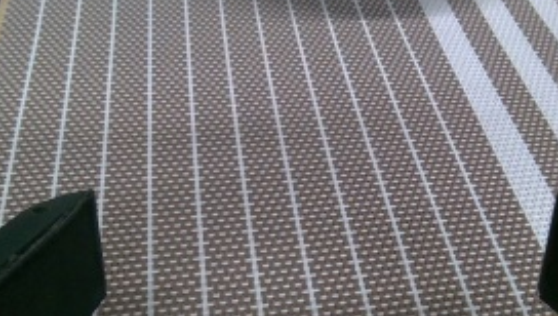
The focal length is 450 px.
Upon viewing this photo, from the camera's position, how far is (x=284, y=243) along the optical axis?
11.6cm

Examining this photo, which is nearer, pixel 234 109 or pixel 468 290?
pixel 468 290

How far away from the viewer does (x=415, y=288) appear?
110 mm

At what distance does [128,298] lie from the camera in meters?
0.106

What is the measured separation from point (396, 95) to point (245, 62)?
0.171 ft

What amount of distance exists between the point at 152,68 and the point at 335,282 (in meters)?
0.092

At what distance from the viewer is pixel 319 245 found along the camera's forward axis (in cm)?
11.6

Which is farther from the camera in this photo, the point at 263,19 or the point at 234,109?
the point at 263,19

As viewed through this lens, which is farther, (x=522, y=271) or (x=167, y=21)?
(x=167, y=21)

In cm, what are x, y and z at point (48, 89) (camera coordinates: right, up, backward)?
(-7.4, 2.2, -14.4)

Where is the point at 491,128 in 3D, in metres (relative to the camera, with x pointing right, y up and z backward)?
(0.067, 0.009, -0.141)

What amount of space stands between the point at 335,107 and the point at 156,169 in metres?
0.058

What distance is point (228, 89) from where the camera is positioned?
0.146 meters

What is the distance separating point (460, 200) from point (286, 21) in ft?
0.292

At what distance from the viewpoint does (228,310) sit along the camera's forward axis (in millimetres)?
105

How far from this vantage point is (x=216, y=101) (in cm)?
14.3

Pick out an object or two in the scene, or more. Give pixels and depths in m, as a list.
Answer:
- placemat (277, 171): 0.129 m

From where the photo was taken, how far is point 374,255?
4.52 inches
